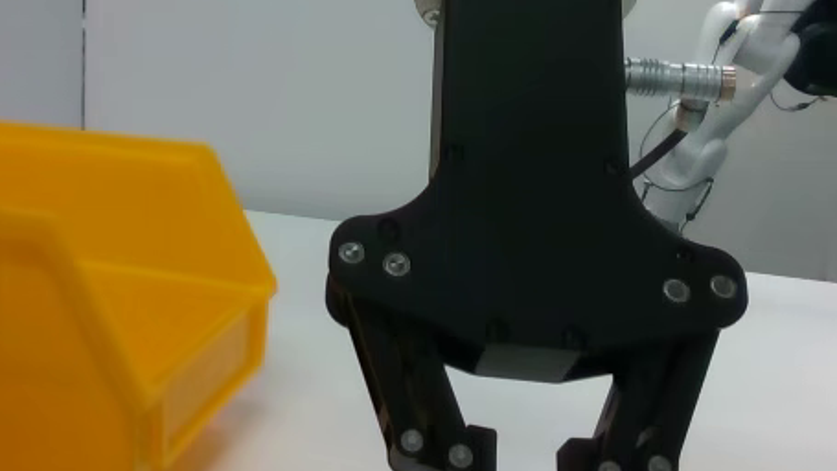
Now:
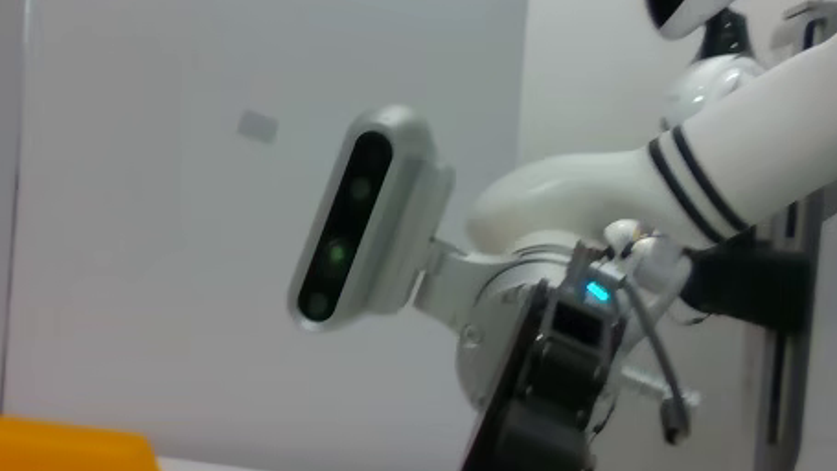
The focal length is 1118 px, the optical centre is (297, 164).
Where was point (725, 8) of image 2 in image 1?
out of view
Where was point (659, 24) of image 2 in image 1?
out of view
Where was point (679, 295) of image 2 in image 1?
[784, 76]
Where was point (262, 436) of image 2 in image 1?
[342, 192]
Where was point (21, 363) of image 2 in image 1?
[100, 122]
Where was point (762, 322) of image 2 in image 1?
out of view
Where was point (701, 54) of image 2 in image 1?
out of view
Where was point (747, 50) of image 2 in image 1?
out of view
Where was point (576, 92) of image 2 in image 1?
out of view
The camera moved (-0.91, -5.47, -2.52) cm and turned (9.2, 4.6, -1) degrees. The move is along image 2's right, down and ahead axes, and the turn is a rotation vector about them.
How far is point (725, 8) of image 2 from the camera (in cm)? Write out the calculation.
Match in image 1: out of view, so can't triangulate
Depth by eye ~ 209.2 cm
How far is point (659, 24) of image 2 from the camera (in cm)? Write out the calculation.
Match in image 1: out of view, so can't triangulate
Depth by eye ~ 208.5 cm
